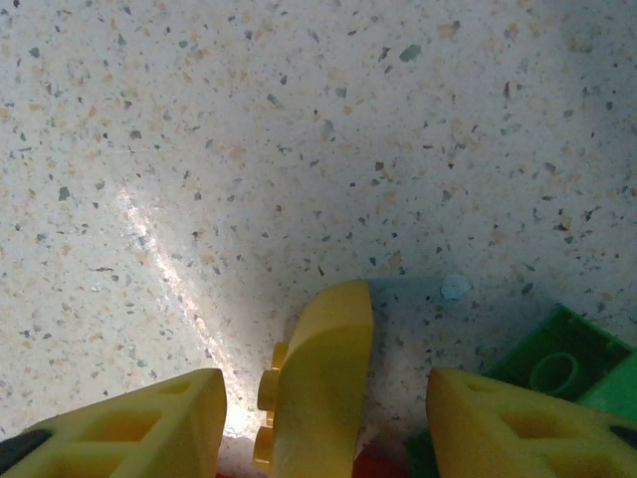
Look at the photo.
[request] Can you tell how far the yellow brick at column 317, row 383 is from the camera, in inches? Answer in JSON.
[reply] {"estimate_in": 3.4}
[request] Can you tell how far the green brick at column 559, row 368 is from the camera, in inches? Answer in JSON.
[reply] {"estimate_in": 3.8}
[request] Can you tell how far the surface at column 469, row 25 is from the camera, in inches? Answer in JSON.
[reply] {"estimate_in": 3.8}
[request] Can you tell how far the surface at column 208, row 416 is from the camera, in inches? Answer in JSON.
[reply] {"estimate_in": 3.2}
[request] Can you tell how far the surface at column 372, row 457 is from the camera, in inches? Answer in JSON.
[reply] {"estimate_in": 4.8}
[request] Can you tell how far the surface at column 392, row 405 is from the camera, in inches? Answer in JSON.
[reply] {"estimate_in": 4.6}
